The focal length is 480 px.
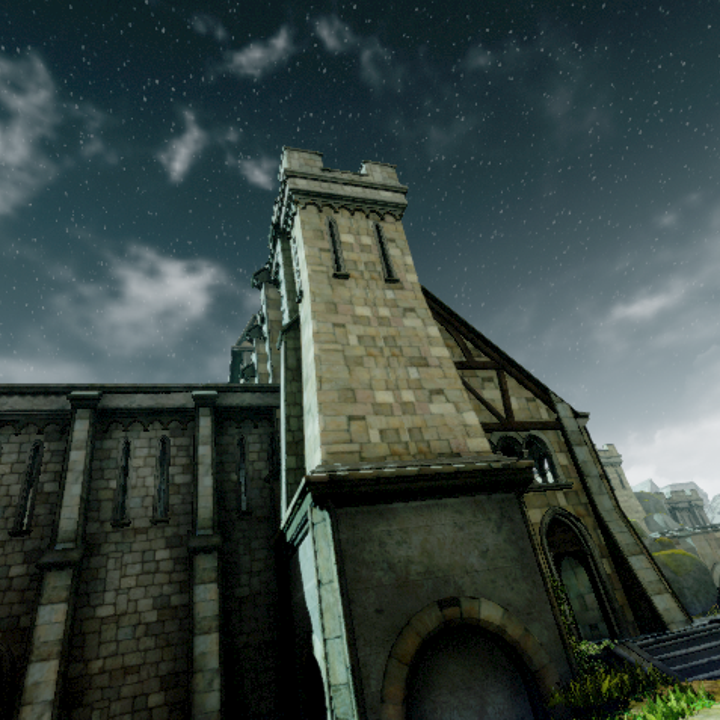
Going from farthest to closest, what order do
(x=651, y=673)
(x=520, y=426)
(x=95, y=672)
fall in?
(x=520, y=426), (x=95, y=672), (x=651, y=673)

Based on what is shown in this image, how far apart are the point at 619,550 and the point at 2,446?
57.3ft

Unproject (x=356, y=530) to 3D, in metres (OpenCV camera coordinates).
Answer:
(-0.04, 3.35, 9.28)

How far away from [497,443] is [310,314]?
7130mm

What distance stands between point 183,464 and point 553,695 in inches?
430

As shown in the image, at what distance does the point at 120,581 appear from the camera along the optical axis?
39.7ft

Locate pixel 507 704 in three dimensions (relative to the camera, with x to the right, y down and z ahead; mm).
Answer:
(2735, 6346, 8508)

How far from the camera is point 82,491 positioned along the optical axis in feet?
41.6

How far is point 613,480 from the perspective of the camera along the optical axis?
170ft

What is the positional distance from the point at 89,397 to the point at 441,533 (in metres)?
10.4

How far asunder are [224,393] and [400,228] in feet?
26.0

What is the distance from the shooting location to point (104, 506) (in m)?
13.1

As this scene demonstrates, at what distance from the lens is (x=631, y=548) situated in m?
13.6

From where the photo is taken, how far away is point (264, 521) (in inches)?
548

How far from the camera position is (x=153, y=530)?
42.8ft

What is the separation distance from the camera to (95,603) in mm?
11703

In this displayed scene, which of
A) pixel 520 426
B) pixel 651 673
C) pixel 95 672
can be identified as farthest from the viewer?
pixel 520 426

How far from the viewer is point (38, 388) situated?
14.1 metres

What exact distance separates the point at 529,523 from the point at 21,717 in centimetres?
1112

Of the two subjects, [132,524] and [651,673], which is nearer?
[651,673]

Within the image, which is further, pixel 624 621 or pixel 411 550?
pixel 624 621

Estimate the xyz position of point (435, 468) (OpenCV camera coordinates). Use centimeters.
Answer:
(164, 235, 1019)

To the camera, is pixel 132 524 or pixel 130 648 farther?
pixel 132 524
